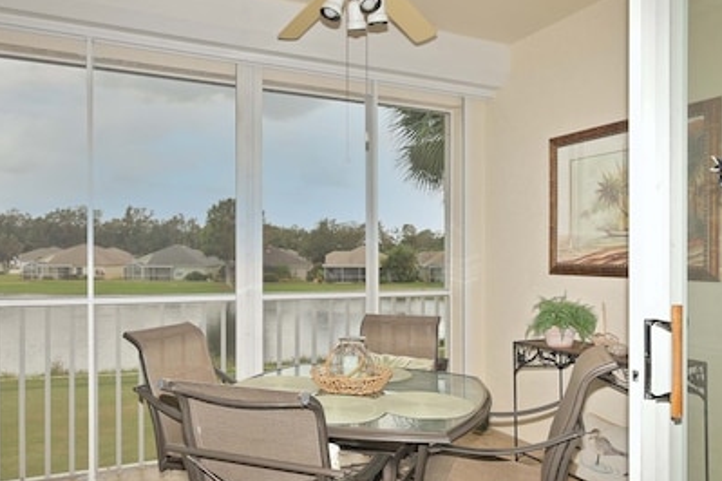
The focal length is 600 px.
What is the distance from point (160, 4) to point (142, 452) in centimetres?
277

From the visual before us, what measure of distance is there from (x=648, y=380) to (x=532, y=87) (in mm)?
3394

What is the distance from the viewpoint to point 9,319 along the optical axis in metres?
3.53

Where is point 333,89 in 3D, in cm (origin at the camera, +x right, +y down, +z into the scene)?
(-20, -105, 432)

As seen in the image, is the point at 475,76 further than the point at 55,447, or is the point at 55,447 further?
the point at 475,76

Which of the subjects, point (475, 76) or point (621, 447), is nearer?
point (621, 447)

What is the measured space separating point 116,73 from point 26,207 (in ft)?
3.22

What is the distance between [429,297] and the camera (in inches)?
184

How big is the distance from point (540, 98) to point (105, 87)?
2.88 metres

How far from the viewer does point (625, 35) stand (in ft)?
12.0

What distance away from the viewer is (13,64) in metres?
3.43

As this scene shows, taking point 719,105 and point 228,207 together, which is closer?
point 719,105

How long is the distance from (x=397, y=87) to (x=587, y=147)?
1.40 metres

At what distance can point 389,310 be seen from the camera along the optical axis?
4.57m

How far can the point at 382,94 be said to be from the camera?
14.7 ft

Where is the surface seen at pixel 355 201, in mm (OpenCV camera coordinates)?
(-45, -272, 4371)

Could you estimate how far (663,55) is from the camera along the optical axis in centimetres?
144

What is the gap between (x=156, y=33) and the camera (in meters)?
3.54

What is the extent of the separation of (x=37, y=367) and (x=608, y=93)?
3.92m

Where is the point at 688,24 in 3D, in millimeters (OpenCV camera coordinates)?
(757, -496, 1469)

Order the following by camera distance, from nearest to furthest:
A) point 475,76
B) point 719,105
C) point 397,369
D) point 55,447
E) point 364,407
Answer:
point 719,105 → point 364,407 → point 397,369 → point 55,447 → point 475,76

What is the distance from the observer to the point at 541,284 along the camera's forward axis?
4.20 metres

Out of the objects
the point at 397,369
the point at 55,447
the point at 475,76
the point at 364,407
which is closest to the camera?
the point at 364,407
